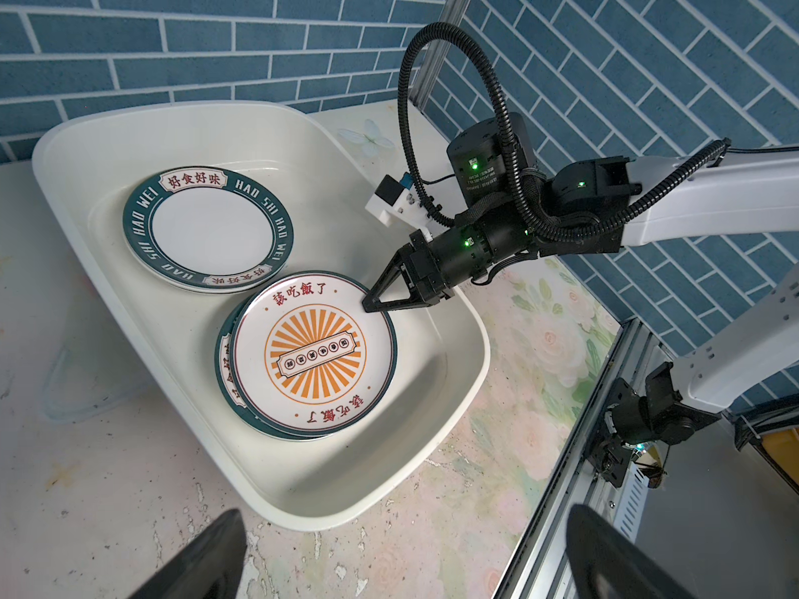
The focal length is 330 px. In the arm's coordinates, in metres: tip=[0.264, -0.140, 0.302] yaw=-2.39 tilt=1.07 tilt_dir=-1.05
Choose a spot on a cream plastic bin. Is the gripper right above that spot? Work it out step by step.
Cream plastic bin: at (308, 485)
Where the gripper would land: (284, 547)
Offset right in the image ≈ 0.015 m
Offset up in the image ≈ 0.051 m
Image right, in the arm's axes = (cos(yaw), sin(yaw)) = (cos(-2.39), sin(-2.39)) = (-0.731, -0.683)
Image up, in the arm's axes = (-sin(yaw), cos(yaw)) = (0.683, -0.731)
Move = offset right × image right + offset up × image up = 0.015 × (-0.731, -0.683) + 0.051 × (0.683, -0.731) = (0.024, -0.048) m
Target = tip + move = (0.264, -0.140) + (0.024, -0.048) = (0.288, -0.188) m
Distance to move = √(0.024² + (-0.048)²) = 0.054 m
Lined up (within 0.02 m)? 0.054 ≥ 0.02, so no
